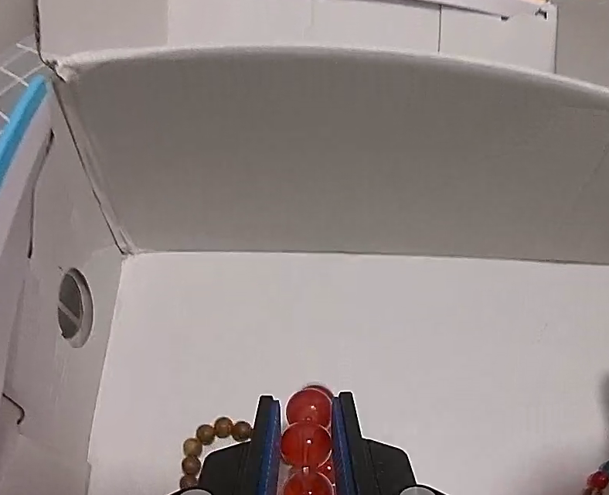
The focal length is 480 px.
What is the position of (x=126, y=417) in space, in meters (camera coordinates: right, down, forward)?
(-0.081, 0.075, 0.194)

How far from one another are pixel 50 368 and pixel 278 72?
5.44 inches

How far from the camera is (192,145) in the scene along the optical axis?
19.0 centimetres

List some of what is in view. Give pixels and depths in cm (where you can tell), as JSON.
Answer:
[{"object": "red bead bracelet", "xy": [307, 449]}, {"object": "white cardboard box", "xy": [385, 155], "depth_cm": 19.7}, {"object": "brown bead bracelet", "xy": [212, 433]}]

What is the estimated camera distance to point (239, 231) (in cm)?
23.5

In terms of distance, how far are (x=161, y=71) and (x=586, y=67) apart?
342 mm

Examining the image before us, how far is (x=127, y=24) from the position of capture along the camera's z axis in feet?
0.809

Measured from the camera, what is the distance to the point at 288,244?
0.244 m

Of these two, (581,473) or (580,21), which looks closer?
(581,473)

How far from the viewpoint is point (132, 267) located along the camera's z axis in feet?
0.788

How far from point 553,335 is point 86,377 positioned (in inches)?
9.23

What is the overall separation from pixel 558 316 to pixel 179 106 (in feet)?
0.715

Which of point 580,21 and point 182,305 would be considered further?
point 580,21

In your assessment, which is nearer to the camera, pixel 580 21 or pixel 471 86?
pixel 471 86

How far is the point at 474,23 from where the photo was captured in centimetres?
36.5

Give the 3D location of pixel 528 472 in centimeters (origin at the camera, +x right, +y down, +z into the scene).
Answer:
(10.4, 10.1, 18.3)

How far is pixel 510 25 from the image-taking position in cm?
36.5

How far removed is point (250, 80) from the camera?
6.54 inches
